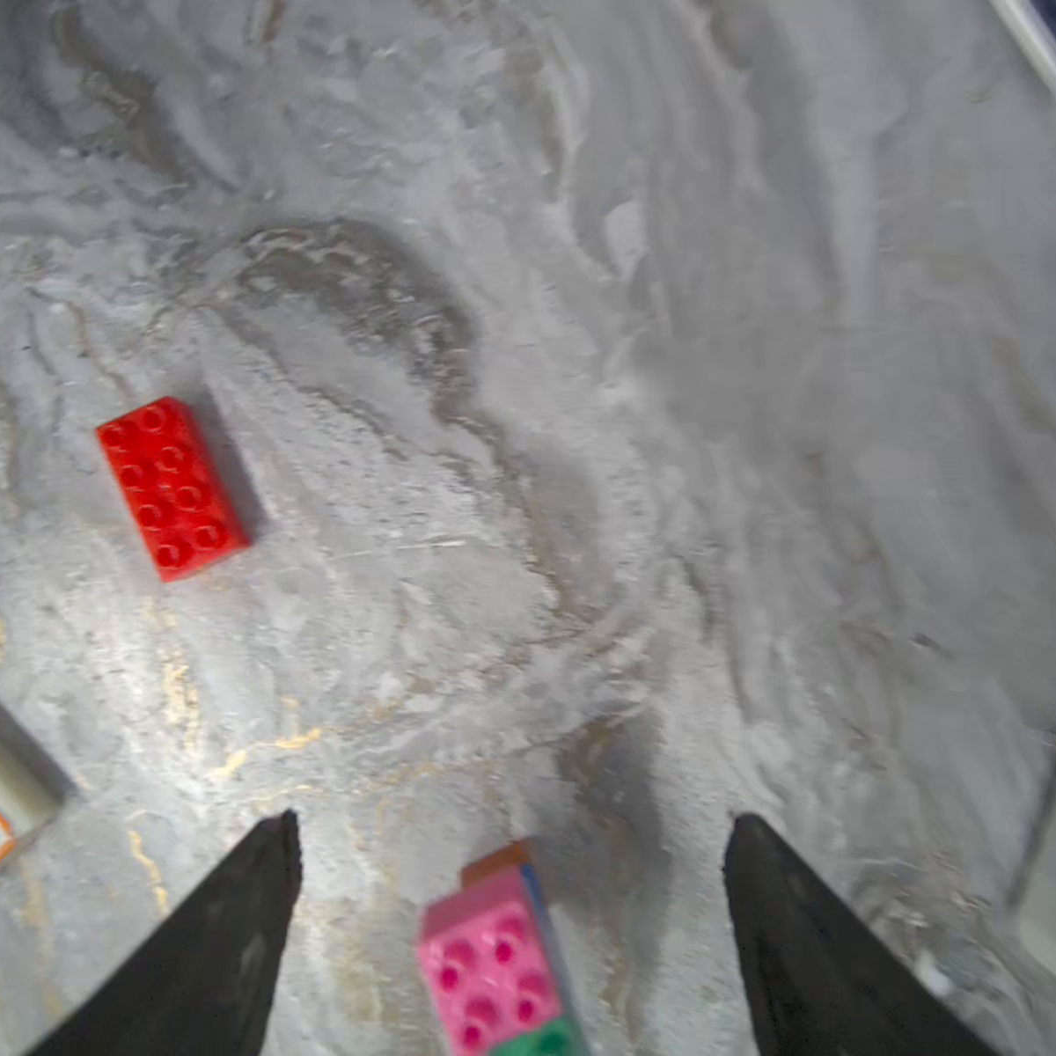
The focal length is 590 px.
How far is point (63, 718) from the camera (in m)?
0.244
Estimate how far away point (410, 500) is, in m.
0.264
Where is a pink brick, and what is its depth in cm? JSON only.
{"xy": [491, 980], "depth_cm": 16.5}
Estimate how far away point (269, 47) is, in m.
0.264
